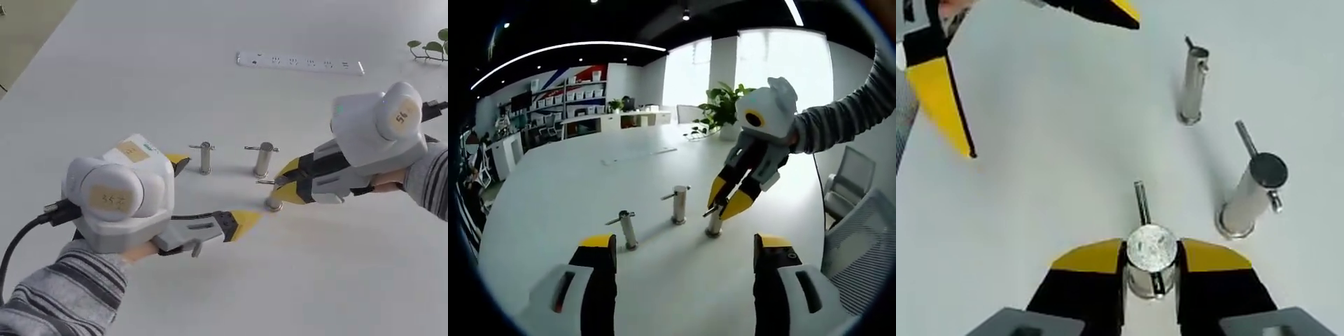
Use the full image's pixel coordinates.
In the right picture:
depth at the point at (1032, 203) (inches): 8
the point at (1132, 196) depth (from camera) (inches): 8
measured depth of the point at (914, 149) (inches): 9
distance from camera to the point at (1282, 301) (inches): 6
the point at (1132, 196)–the point at (914, 149) distance (inches): 8
